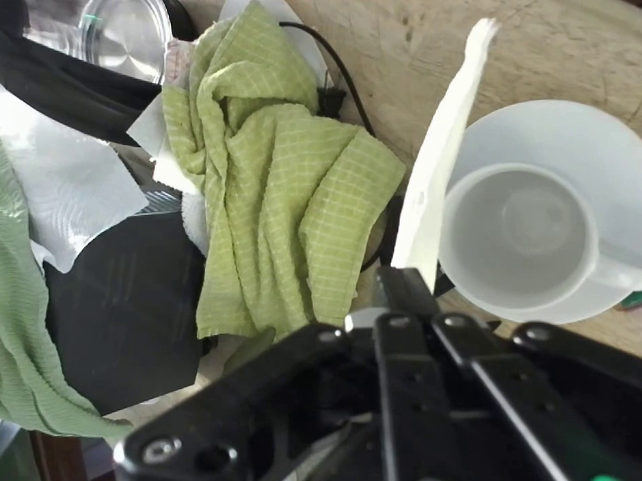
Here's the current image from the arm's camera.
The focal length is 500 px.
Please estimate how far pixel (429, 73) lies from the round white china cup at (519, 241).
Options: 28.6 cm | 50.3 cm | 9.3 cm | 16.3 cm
16.3 cm
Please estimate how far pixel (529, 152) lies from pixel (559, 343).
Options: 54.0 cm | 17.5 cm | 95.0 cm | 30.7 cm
30.7 cm
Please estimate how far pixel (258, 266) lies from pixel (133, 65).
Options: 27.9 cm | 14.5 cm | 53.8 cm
27.9 cm
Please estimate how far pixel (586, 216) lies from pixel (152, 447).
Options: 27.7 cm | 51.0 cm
27.7 cm
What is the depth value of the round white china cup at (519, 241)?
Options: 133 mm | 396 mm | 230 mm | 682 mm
396 mm
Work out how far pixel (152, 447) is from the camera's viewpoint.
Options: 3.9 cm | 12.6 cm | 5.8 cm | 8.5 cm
8.5 cm
